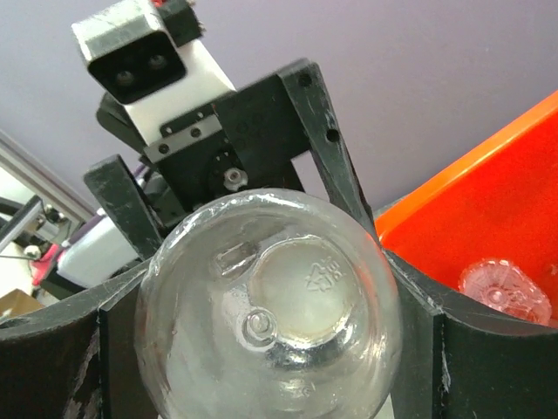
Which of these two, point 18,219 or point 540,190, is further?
point 18,219

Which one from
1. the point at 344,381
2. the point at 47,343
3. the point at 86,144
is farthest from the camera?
the point at 86,144

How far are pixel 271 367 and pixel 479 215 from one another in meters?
0.259

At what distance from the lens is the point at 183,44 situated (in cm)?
19.7

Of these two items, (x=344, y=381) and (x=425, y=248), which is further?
(x=425, y=248)

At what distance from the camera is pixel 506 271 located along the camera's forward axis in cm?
25.1

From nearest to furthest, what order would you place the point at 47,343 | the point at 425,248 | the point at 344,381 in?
the point at 47,343 → the point at 344,381 → the point at 425,248

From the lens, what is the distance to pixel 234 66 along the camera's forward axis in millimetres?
612

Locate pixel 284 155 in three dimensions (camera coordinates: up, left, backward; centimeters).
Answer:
(3.2, -0.4, -22.4)

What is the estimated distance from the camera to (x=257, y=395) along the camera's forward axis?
0.339 feet

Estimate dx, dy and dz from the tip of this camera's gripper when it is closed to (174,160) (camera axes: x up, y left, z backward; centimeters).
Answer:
(4.7, 6.1, -7.3)

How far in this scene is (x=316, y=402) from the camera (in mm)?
101

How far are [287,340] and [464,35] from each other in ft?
2.321

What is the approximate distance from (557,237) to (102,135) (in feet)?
2.139

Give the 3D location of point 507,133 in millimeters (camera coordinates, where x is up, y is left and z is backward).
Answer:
(58, -177, -282)

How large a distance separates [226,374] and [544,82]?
869 millimetres

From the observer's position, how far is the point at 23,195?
48.19 inches

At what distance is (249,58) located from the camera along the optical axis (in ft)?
1.995

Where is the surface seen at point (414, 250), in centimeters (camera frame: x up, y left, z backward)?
(-3.2, -10.7, -29.4)

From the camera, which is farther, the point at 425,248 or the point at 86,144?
the point at 86,144

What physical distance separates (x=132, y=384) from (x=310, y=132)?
14.7cm

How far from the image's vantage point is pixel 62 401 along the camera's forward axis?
72 mm

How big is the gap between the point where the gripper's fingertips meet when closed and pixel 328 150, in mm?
77

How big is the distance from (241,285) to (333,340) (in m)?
0.031

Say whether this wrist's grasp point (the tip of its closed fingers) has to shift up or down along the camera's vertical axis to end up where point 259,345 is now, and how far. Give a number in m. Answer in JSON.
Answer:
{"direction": "down", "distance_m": 0.021}

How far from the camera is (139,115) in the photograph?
0.216m

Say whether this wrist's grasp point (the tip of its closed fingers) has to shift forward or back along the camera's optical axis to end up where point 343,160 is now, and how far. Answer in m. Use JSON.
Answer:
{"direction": "forward", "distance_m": 0.051}
